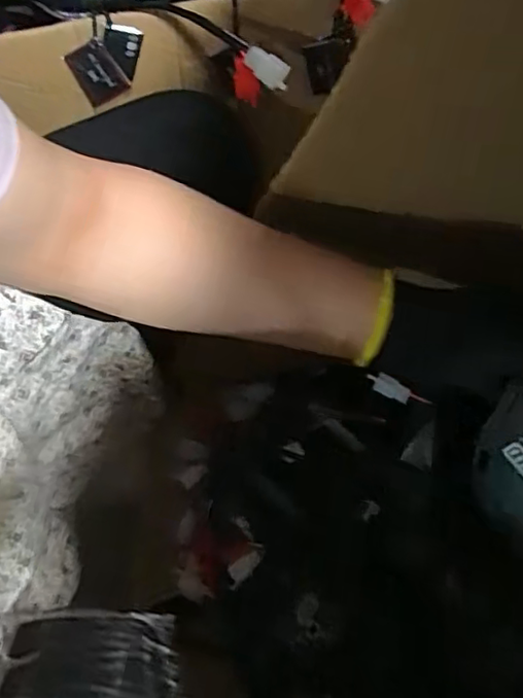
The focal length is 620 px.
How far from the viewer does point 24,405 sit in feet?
1.58

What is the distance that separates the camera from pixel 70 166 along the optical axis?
34.3 centimetres

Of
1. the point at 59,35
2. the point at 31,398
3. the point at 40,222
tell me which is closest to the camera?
the point at 40,222

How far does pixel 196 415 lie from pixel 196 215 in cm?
33.6

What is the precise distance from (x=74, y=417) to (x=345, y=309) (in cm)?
28.6

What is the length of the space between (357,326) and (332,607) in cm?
32.8

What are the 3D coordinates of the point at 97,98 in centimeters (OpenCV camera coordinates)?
(-13.4, -20.2, 46.5)

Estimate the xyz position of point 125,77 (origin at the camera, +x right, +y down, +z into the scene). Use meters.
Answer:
(-0.108, -0.212, 0.446)

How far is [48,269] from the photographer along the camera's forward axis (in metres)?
0.35

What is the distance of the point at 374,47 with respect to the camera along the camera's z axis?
1.125 feet

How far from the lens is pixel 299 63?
0.49m

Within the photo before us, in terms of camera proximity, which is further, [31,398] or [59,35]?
[31,398]

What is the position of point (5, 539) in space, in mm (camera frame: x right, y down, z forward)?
(-180, 123, 473)

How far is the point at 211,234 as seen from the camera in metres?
0.38

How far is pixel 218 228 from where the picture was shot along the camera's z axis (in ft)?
1.26

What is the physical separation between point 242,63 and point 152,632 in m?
0.34

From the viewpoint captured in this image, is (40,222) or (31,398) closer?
(40,222)

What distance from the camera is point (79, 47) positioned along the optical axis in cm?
42.5

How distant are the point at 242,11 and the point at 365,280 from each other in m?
0.24

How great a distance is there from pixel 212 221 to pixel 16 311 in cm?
15.3

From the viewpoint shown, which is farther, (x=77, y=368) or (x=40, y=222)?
(x=77, y=368)

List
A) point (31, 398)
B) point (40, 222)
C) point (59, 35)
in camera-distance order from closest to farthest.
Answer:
point (40, 222)
point (59, 35)
point (31, 398)

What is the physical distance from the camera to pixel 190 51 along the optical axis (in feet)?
1.50
